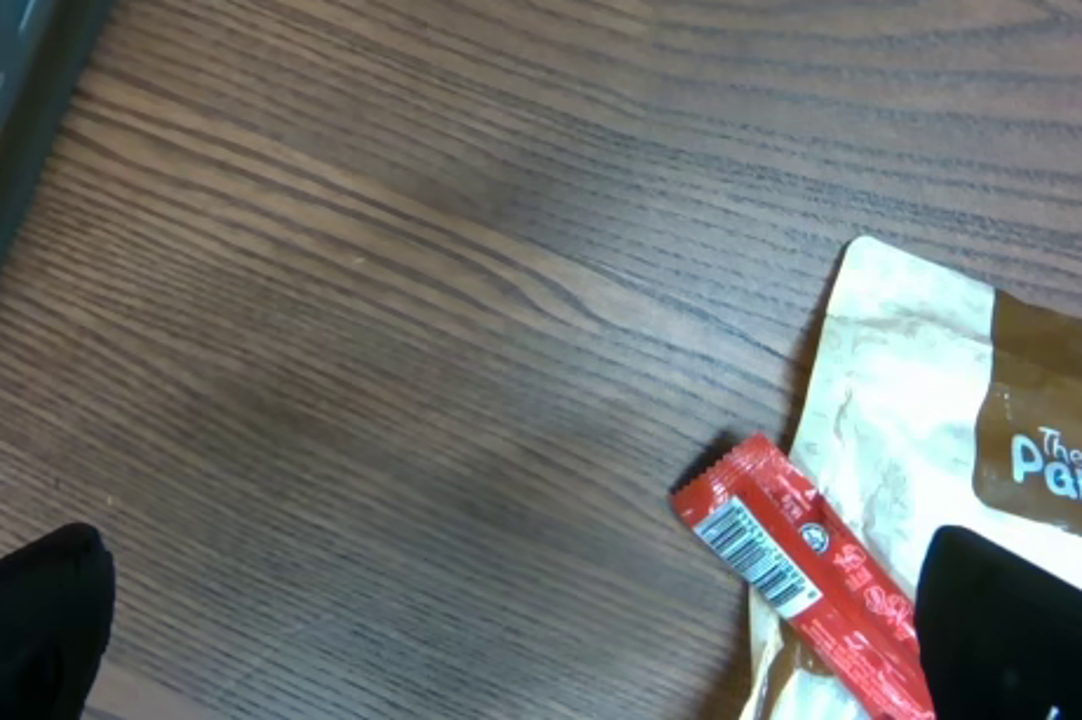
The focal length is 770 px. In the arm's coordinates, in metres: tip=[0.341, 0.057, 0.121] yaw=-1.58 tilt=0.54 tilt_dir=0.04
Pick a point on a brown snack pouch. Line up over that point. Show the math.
Brown snack pouch: at (1005, 418)
Spot straight below the gripper: (514, 452)
Gap right in the image ≈ 0.131 m
Gap up in the image ≈ 0.012 m
Image right, in the arm's axes = (cos(yaw), sin(yaw)) = (cos(-1.58), sin(-1.58)) = (-0.009, -1.000)
Image up, in the arm's axes = (-sin(yaw), cos(yaw)) = (1.000, -0.009)
Move = gap right × image right + gap up × image up = 0.131 × (-0.009, -1.000) + 0.012 × (1.000, -0.009) = (0.011, -0.131) m
Target = tip + move = (0.341, 0.057) + (0.011, -0.131) = (0.352, -0.074) m
Distance to move = √(0.011² + (-0.131)²) = 0.131 m
Lined up already (within 0.02 m)? 0.131 ≥ 0.02, so no
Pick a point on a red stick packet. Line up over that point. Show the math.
Red stick packet: at (754, 510)
Spot straight below the gripper: (514, 452)
Gap right in the image ≈ 0.065 m
Gap up in the image ≈ -0.013 m
Image right, in the arm's axes = (cos(yaw), sin(yaw)) = (cos(-1.58), sin(-1.58)) = (-0.009, -1.000)
Image up, in the arm's axes = (-sin(yaw), cos(yaw)) = (1.000, -0.009)
Move = gap right × image right + gap up × image up = 0.065 × (-0.009, -1.000) + (-0.013) × (1.000, -0.009) = (-0.014, -0.065) m
Target = tip + move = (0.341, 0.057) + (-0.014, -0.065) = (0.327, -0.008) m
Distance to move = √((-0.014)² + (-0.065)²) = 0.066 m
Lined up already (within 0.02 m)? 0.066 ≥ 0.02, so no
